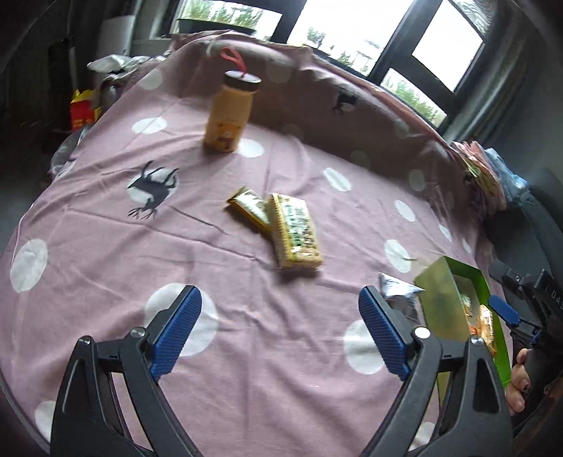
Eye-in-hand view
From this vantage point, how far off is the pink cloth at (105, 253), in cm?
16.1 cm
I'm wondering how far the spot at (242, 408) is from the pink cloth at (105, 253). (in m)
0.192 m
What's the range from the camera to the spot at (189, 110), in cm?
38.7 cm
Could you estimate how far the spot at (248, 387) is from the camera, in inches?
5.6 in
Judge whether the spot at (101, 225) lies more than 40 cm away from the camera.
No
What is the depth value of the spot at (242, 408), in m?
0.128 m
